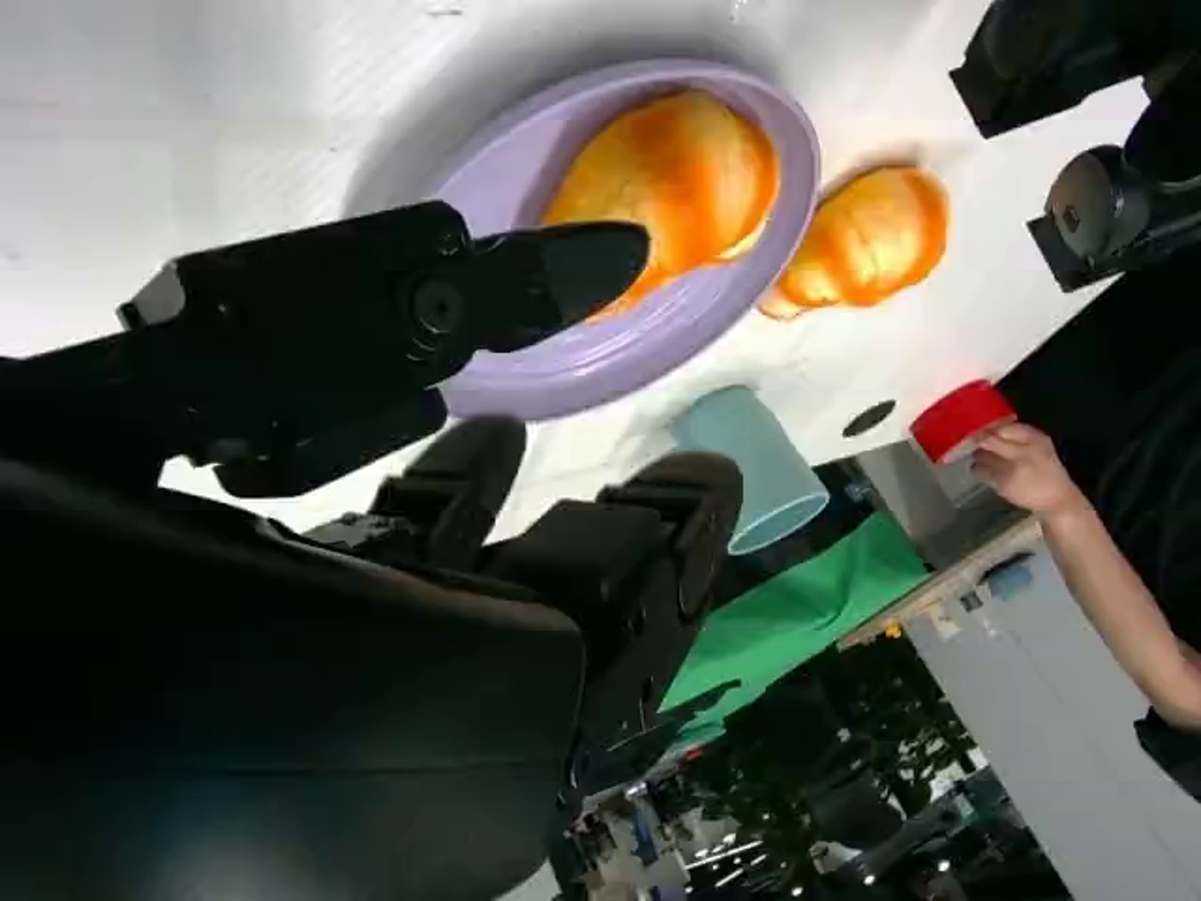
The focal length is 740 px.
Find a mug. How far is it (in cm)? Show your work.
Pixel: (755, 464)
Opposite edges: (710, 394), (785, 535)
Apparent size = sqrt((785 - 710)**2 + (535 - 394)**2) = 160 px
Actual size ~ 10.8 cm
Depth = focal length * actual size / apparent size = 740 * 10.8 / 160 = 50.0 cm
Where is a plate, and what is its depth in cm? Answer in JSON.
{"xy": [601, 346], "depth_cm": 37.4}
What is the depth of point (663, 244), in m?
0.268
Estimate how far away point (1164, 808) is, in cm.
207.7
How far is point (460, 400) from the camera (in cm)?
33.9
